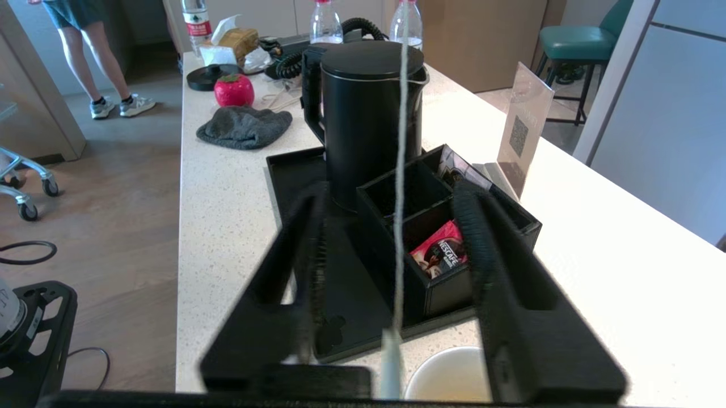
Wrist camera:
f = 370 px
[INFO] pixel (627,203) z distance from camera (centimetres): 48.2
[INFO] more distant of pixel (574,71) / pixel (705,341): pixel (574,71)
[INFO] Euclidean distance pixel (339,133) to pixel (574,71) (centimetres): 276.3
